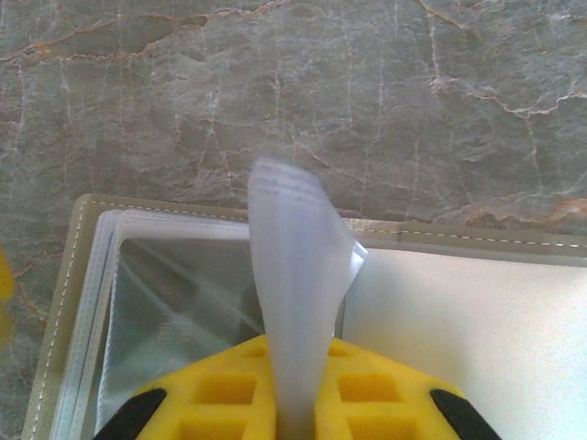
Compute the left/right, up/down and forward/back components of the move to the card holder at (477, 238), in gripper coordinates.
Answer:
5.0 cm to the right, 2.4 cm up, 1.8 cm forward
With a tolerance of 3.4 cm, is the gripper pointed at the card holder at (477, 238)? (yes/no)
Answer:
no
